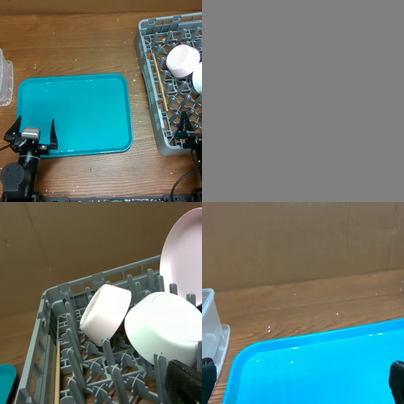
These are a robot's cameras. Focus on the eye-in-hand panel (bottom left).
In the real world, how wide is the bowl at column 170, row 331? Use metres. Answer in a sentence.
To grasp the bowl at column 170, row 331, the gripper must open about 0.099 m.

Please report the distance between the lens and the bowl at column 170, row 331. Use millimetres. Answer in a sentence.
The distance from the camera to the bowl at column 170, row 331 is 234 mm.

